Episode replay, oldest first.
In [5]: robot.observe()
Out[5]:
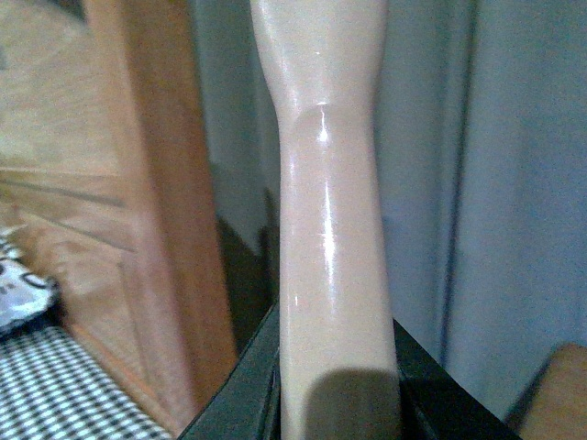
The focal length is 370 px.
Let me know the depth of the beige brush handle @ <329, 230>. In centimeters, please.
Approximately 7.7 cm.
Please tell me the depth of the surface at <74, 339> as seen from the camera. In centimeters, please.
Approximately 63.6 cm.
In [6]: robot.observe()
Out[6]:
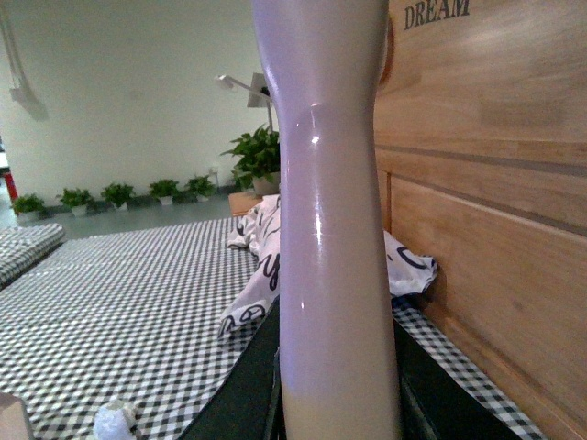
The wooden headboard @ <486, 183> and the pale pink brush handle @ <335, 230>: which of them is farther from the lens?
The wooden headboard.
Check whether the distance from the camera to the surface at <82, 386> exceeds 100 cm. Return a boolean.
False
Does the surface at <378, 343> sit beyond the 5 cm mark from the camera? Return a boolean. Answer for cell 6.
True
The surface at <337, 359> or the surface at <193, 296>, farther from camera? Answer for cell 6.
The surface at <193, 296>.
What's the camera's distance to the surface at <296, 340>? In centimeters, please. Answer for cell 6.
Approximately 7.2 cm.
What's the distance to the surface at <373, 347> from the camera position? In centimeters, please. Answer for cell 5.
Approximately 7.0 cm.
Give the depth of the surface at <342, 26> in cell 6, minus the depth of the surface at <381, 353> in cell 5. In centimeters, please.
2.1 cm.
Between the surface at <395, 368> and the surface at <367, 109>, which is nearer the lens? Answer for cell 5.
The surface at <395, 368>.
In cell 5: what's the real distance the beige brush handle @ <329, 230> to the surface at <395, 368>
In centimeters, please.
Approximately 2.9 cm.
